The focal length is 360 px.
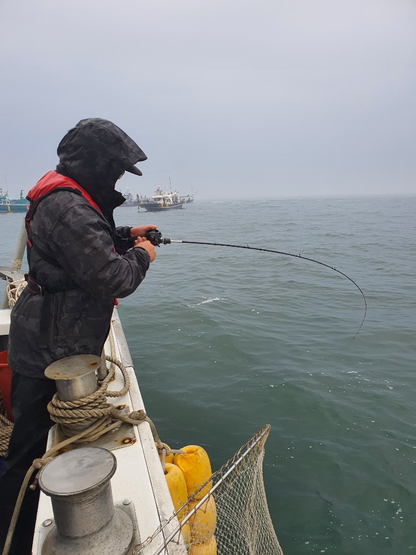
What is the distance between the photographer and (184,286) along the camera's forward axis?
1402 cm

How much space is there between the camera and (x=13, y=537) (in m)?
2.21

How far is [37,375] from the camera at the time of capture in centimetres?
215

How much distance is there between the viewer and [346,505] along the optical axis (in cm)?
388

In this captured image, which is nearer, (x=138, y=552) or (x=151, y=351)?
(x=138, y=552)

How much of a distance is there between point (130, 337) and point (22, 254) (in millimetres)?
4506

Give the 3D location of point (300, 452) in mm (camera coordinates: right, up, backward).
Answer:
(1186, -2250, -4688)

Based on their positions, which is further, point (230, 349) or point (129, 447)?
point (230, 349)

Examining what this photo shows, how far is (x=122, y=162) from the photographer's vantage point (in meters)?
2.13

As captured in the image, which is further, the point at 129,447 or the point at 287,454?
the point at 287,454

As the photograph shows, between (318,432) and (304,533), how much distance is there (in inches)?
64.1

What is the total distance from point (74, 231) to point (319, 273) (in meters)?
14.1

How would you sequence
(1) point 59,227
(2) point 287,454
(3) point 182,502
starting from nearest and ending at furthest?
(1) point 59,227 → (3) point 182,502 → (2) point 287,454

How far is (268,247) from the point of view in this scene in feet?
78.7

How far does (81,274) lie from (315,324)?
26.3 feet

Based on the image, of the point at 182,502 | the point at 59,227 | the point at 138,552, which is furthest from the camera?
the point at 182,502

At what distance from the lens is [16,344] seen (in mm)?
2162

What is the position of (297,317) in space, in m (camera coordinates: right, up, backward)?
(2.39, -1.06, -9.73)

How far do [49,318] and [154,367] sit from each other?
518cm

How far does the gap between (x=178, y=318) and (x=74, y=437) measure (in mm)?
7897

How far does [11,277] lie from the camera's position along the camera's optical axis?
448cm

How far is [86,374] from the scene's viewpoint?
6.44 ft

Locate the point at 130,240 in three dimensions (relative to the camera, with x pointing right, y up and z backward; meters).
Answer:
(-0.63, 0.30, -2.93)
